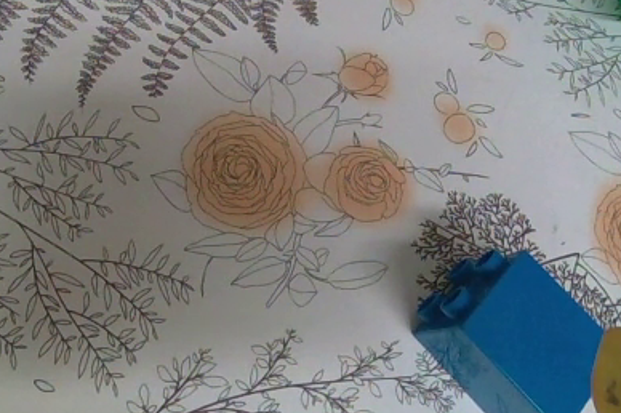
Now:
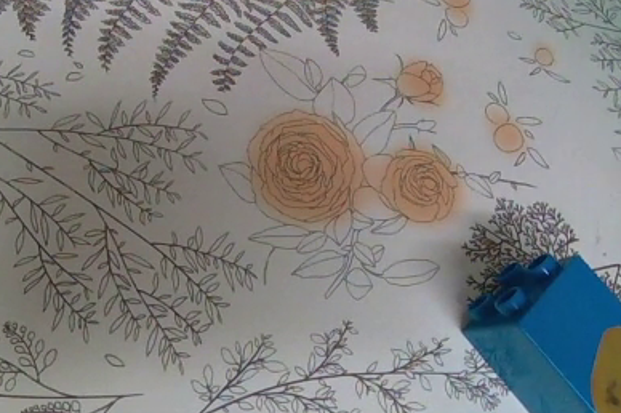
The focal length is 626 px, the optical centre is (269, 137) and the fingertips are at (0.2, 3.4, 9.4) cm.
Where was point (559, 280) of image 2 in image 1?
[506, 277]
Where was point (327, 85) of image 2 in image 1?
[265, 84]
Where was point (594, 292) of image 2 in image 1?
[543, 287]
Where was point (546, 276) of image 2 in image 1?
[493, 273]
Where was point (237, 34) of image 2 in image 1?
[168, 36]
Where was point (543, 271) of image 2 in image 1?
[490, 268]
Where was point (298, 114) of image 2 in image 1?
[234, 116]
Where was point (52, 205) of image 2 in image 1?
out of view
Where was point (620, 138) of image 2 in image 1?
[577, 121]
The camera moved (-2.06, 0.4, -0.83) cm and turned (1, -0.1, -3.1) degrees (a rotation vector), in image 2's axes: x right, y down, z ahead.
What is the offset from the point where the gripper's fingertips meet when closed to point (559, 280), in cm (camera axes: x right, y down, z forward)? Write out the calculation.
Same point in image 1: (506, 277)
Lens distortion: small
Without the rotation = (506, 277) rotated by (-1, 0.1, 3.1) degrees = (500, 301)
Shift in x = 500 - 559 = -59 px
Pixels from centre = 500 - 269 = 231 px
Depth = (focal length * move right - pixels from centre * move ahead) / shift = (626 * (-2.06) - 231 * (-0.83)) / (-59) = (-1289.56 - (-191.73)) / (-59) = -1097.83 / (-59) = 18.6 cm
Right of the camera = (x - centre x) * depth / focal length = (559 - 269) * 18.6 / 626 = 8.6 cm
Down from the camera = (y - centre y) * depth / focal length = (280 - 137) * 18.6 / 626 = 4.2 cm
Offset = (right, down, depth) - fingertips = (8.6, 4.2, 18.6) - (0.2, 3.4, 9.4) = (8.4, 0.8, 9.2) cm
Is that point where the fingertips would close? no
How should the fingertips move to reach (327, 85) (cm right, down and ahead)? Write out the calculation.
Same point in image 1: (265, 84)
Lens distortion: small
Without the rotation = (265, 84) rotated by (-1, 0.1, 3.1) degrees = (269, 95)
Shift in x = 269 - 327 = -58 px
Pixels from centre = 269 - 269 = 0 px
Depth = (focal length * move right - pixels from centre * move ahead) / shift = (626 * (-2.06) - 0 * (-0.83)) / (-58) = (-1289.56 - 0) / (-58) = -1289.56 / (-58) = 22.2 cm
Right of the camera = (x - centre x) * depth / focal length = (327 - 269) * 22.2 / 626 = 2.1 cm
Down from the camera = (y - centre y) * depth / focal length = (85 - 137) * 22.2 / 626 = -1.8 cm
Offset = (right, down, depth) - fingertips = (2.1, -1.8, 22.2) - (0.2, 3.4, 9.4) = (1.9, -5.2, 12.8) cm
Is that point where the fingertips would close? no
